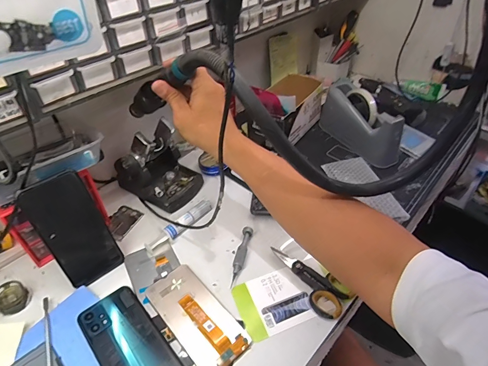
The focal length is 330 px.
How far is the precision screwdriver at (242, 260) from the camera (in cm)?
52.3
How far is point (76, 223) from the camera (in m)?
0.46
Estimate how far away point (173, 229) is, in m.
0.55
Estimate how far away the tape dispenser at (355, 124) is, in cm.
72.3
